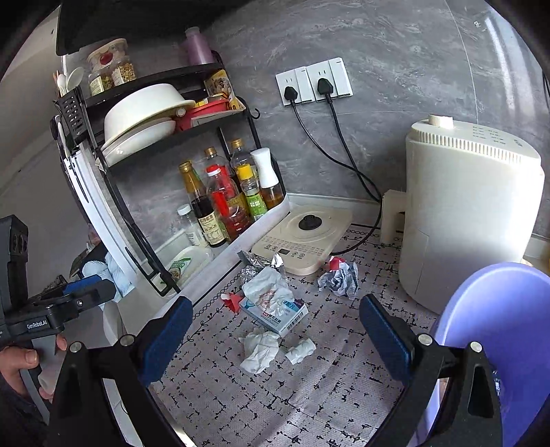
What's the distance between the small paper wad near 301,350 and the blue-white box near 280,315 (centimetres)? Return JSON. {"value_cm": 7.0}
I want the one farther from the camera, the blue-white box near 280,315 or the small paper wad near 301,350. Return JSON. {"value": "blue-white box"}
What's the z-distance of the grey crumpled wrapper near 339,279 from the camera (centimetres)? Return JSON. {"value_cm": 31.5}
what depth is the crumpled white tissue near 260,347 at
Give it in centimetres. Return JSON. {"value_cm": 27.4}
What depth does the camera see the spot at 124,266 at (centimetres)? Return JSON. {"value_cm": 80.5}
